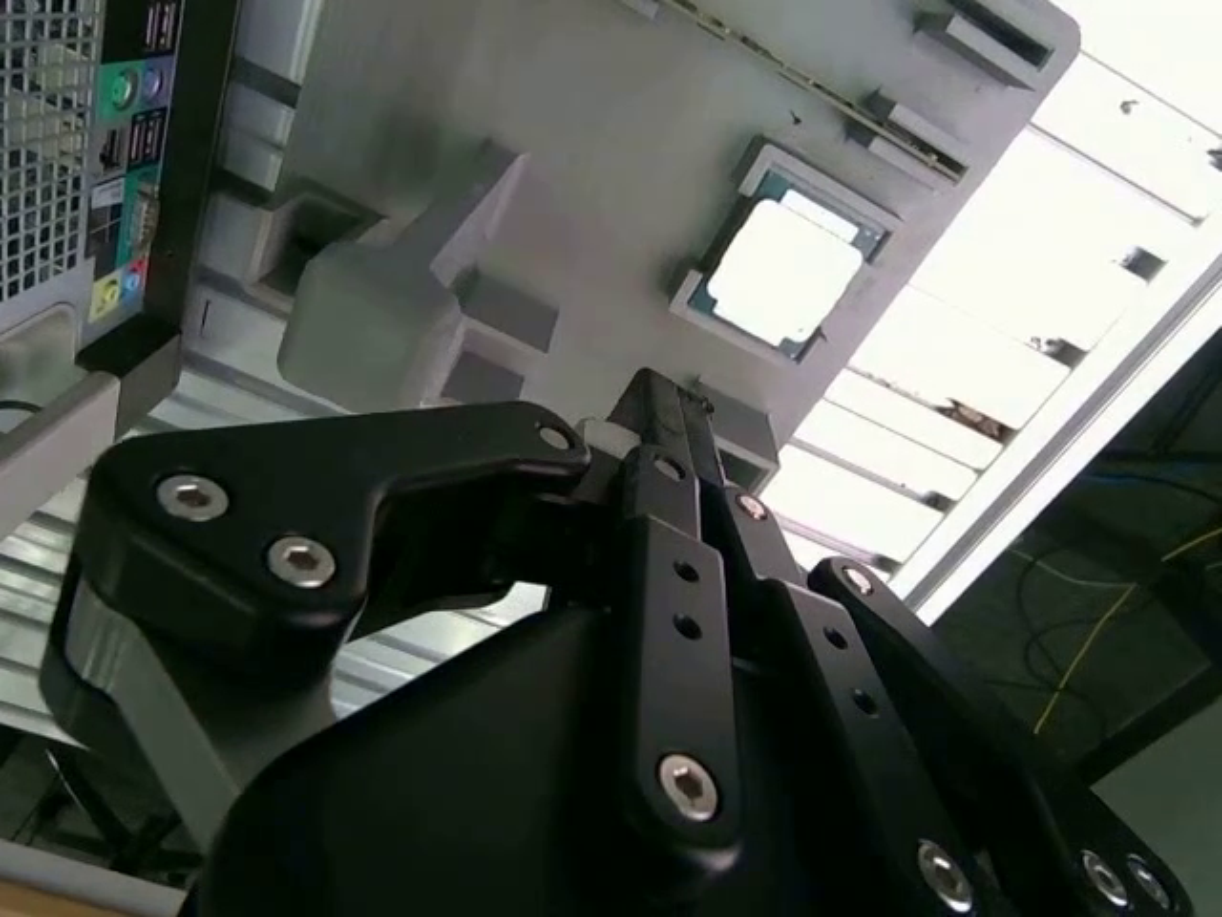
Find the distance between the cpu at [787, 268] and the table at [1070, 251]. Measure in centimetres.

10.9 centimetres

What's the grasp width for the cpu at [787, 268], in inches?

1.7 inches

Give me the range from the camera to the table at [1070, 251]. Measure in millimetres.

273 millimetres

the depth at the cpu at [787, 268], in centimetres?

25.8 centimetres

